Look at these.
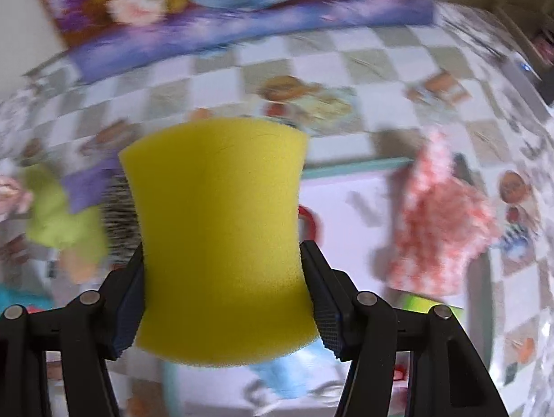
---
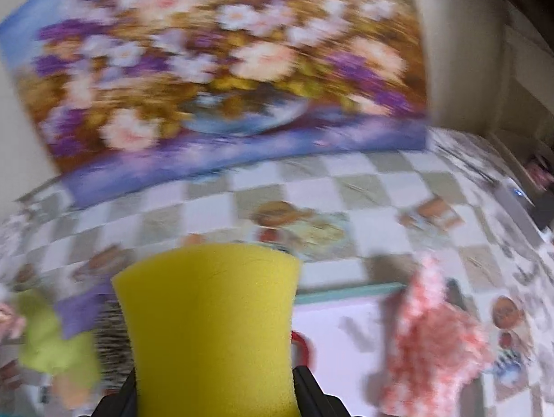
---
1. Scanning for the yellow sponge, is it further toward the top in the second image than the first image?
No
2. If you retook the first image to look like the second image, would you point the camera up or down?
Up
